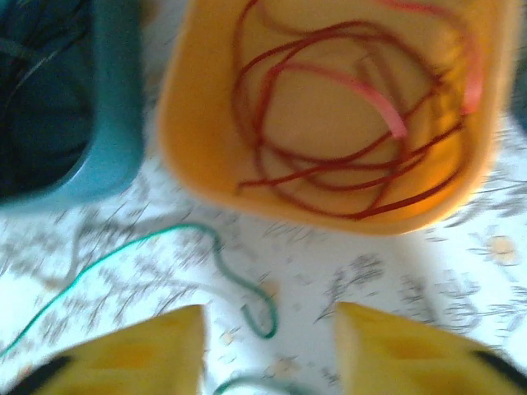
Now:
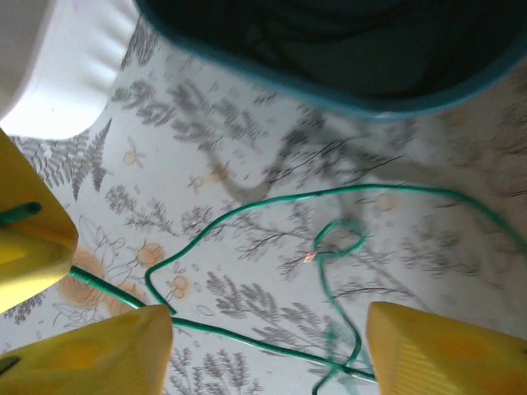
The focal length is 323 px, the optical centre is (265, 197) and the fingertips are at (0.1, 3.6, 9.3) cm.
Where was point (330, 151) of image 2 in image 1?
[108, 227]
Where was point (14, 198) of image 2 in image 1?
out of view
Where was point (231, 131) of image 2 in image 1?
[48, 251]
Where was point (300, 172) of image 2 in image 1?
[98, 250]
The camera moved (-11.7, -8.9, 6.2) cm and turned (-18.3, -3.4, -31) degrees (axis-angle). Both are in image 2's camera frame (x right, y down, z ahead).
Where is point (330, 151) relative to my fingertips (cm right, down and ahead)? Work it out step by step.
Same point in image 1: (108, 227)
Lens distortion: small
With the camera's turn undone = (108, 227) rotated by (18.3, 3.4, 31) degrees = (157, 44)
Parallax in x = 157 - 330 = -173 px
Pixels from centre = 157 - 265 = -108 px
Depth = (focal length · move right - pixels from centre · move ahead) / parallax = (323 · (-11.7) - (-108) · 6.2) / (-173) = (-3779.1 - (-669.6)) / (-173) = -3109.5 / (-173) = 18.0 cm
Right of the camera = (x - centre x) · depth / focal length = (330 - 265) · 18.0 / 323 = 3.6 cm
Down from the camera = (y - centre y) · depth / focal length = (151 - 197) · 18.0 / 323 = -2.6 cm
From the fingertips = (right, down, depth) - fingertips = (3.6, -2.6, 18.0) - (0.1, 3.6, 9.3) = (3.5, -6.2, 8.7) cm
Would the fingertips close on that exact spot? no
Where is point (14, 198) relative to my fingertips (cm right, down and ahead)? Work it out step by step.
Same point in image 1: out of view, so can't triangulate
Estimated depth ≈ 7.4 cm
Right of the camera = (x - centre x) · depth / focal length = (14 - 265) · 7.4 / 323 = -5.8 cm
Down from the camera = (y - centre y) · depth / focal length = (198 - 197) · 7.4 / 323 = 0.0 cm
From the fingertips = (right, down, depth) - fingertips = (-5.8, 0.0, 7.4) - (0.1, 3.6, 9.3) = (-5.9, -3.6, -1.9) cm
Would the fingertips close on that exact spot? no
